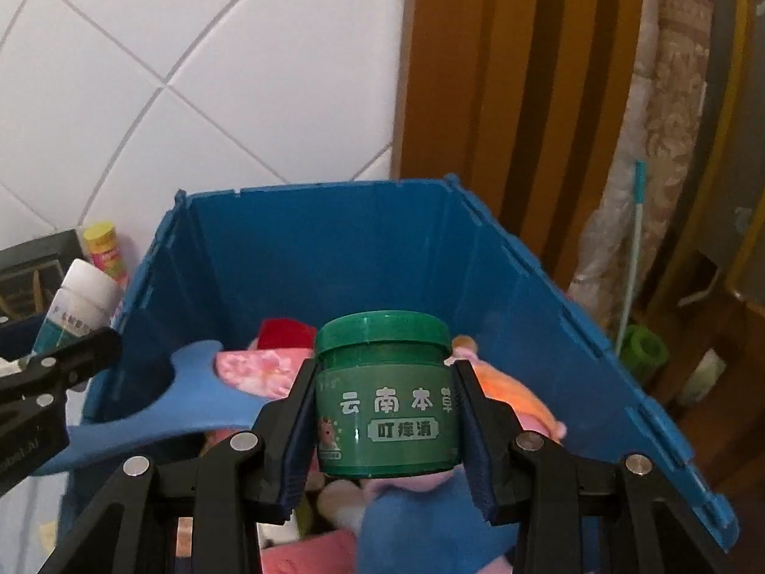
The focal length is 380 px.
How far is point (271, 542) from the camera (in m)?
0.206
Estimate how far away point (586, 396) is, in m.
0.270
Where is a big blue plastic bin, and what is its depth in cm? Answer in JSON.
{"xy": [315, 255], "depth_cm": 56.2}
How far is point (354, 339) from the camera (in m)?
0.097
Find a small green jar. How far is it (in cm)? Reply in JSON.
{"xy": [386, 389], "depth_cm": 9.0}
